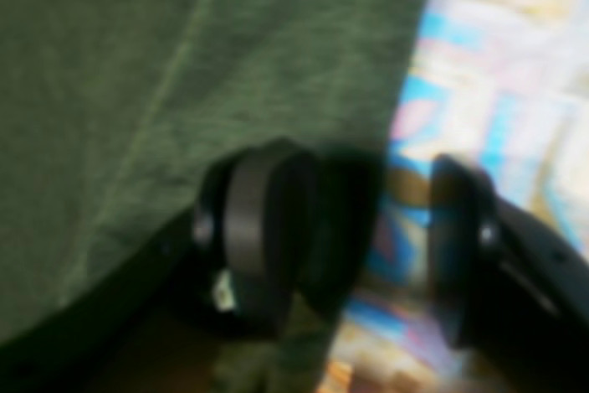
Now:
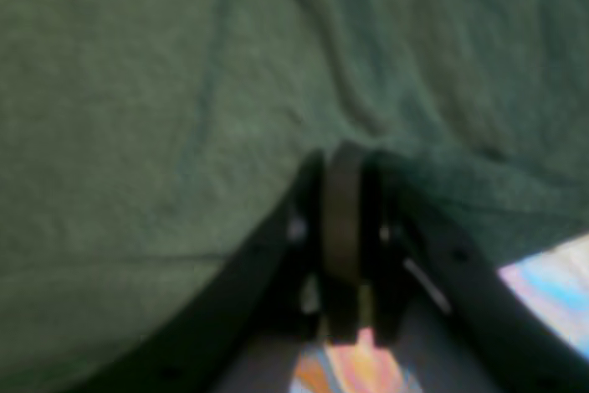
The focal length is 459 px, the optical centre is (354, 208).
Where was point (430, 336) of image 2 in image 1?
on the gripper
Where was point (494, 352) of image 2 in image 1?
on the gripper
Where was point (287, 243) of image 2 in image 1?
on the gripper
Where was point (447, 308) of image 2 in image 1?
on the gripper
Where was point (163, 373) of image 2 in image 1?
on the gripper
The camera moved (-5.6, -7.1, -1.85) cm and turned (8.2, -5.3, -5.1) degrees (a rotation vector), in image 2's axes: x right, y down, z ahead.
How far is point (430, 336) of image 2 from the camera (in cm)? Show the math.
Match in image 1: it moves with the camera, so can't triangulate
Depth ≈ 8.2 cm
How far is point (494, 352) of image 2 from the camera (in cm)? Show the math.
Match in image 1: it moves with the camera, so can't triangulate
Depth ≈ 6.2 cm
